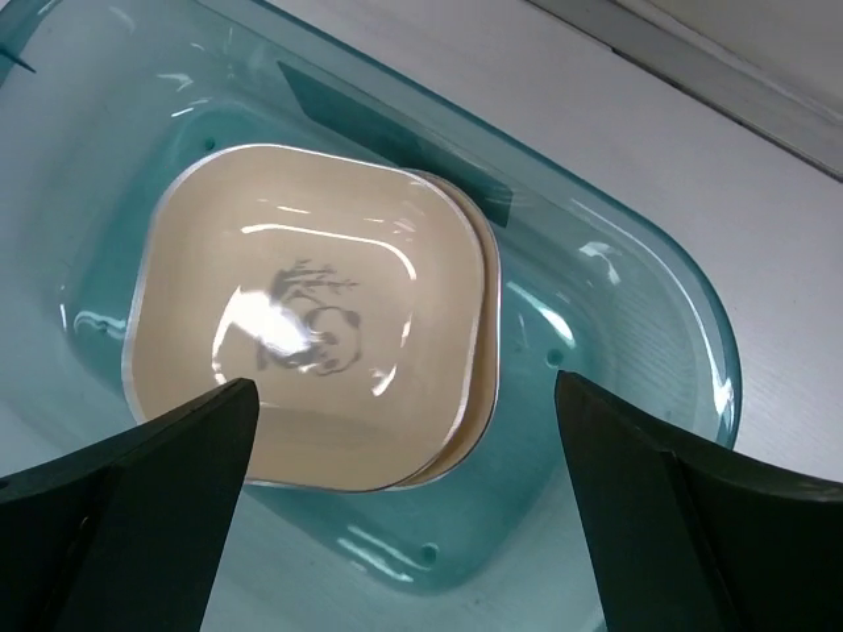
From the camera, how far is the cream plate seen at <320, 277>? (in centimeters) Number only.
25.2
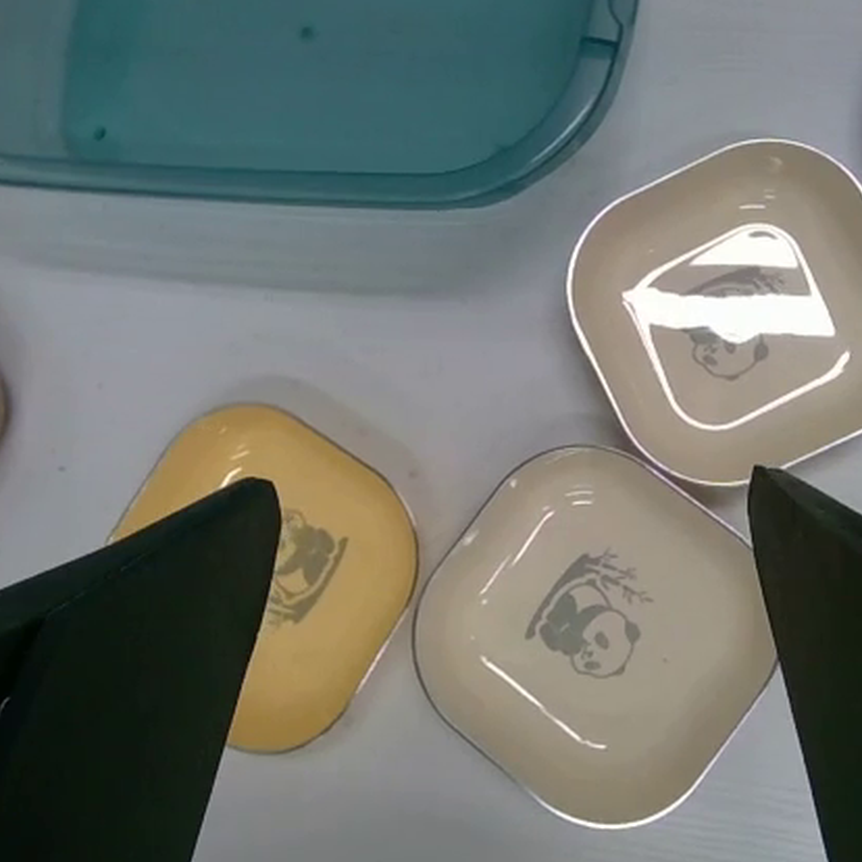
From the camera, how far is the panda-print plate seen at <594, 644>? (in centimeters) Number only.
38.8
